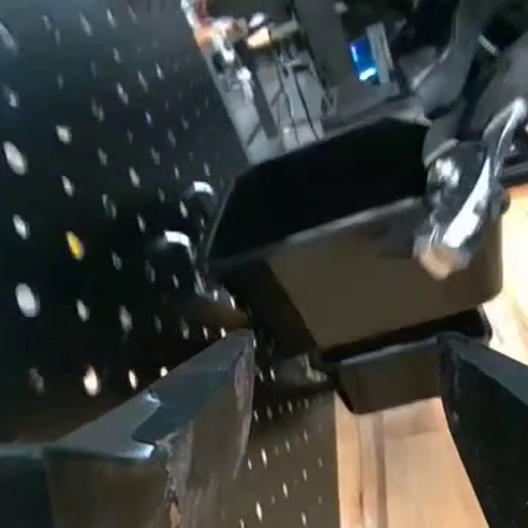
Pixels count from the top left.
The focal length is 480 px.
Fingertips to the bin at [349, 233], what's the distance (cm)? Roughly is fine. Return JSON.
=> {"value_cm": 6}
